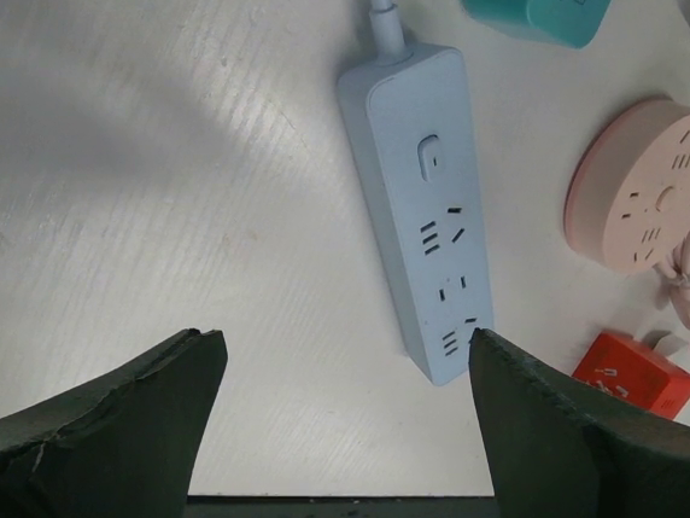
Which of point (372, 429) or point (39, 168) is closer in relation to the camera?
point (39, 168)

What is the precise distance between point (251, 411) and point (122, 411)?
17.1 cm

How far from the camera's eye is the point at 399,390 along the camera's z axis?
29.7cm

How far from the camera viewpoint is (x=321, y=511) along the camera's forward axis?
315mm

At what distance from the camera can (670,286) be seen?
38.4cm

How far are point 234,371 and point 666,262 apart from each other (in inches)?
11.83

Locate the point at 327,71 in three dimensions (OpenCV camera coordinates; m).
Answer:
(-0.007, -0.069, 0.195)

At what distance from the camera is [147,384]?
10.1 centimetres

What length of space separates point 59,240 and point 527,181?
0.703 ft

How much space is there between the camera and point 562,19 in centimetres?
19.5

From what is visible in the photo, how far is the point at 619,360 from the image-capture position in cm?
37.0

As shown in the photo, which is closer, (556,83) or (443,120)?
(443,120)

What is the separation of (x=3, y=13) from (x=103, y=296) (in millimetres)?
96

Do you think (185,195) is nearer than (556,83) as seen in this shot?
Yes

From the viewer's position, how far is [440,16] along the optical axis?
0.678 feet

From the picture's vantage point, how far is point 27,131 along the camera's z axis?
0.161 m

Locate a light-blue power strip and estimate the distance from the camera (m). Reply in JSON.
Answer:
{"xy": [417, 210], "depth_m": 0.209}

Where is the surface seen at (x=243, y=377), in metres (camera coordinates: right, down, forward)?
(-0.047, 0.055, 0.242)
